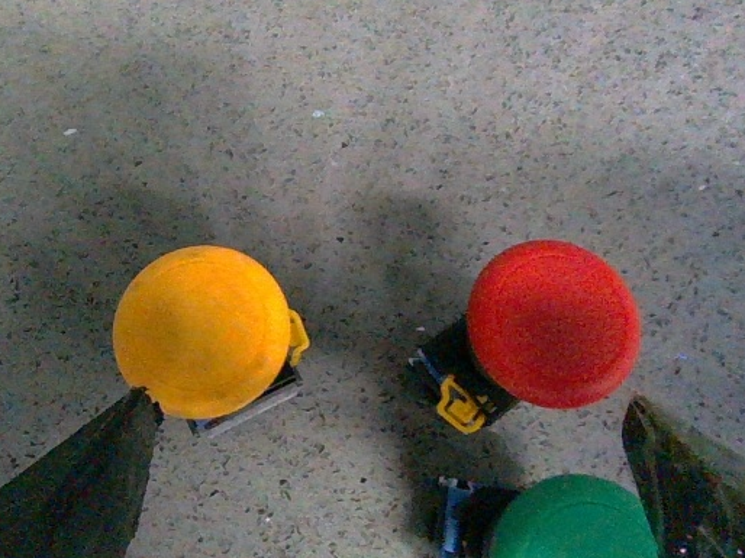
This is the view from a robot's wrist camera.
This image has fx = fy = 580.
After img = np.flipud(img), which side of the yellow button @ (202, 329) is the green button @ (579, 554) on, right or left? Right
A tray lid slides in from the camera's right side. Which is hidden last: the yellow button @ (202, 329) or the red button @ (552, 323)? The yellow button
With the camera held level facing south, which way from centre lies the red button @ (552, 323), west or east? West
